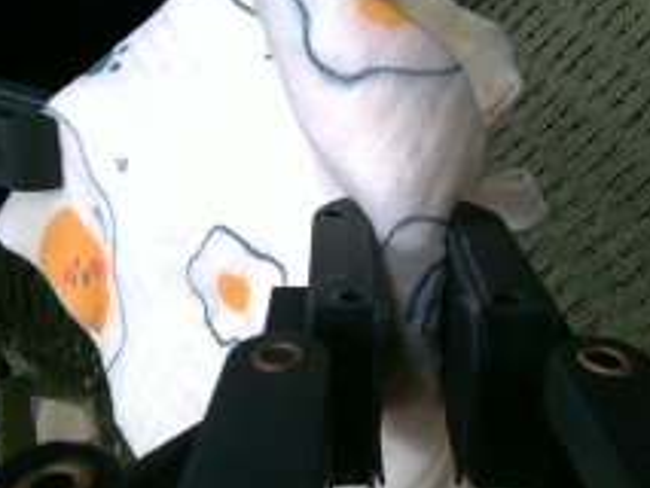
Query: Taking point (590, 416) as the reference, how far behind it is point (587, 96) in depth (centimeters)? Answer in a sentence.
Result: Subtracting the depth of point (590, 416) from that of point (587, 96) gives 22.1 centimetres.
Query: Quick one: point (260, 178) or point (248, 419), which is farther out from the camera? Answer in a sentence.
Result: Of the pair point (248, 419) and point (260, 178), the one farther out is point (260, 178).
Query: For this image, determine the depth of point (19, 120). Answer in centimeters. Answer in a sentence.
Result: From the look of it, point (19, 120) is 18.1 centimetres from the camera.
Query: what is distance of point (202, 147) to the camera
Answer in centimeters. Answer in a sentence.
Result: Relative to the camera, point (202, 147) sits at a depth of 16.0 centimetres.
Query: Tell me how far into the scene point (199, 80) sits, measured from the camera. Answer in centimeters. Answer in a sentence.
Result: From the look of it, point (199, 80) is 16.3 centimetres from the camera.
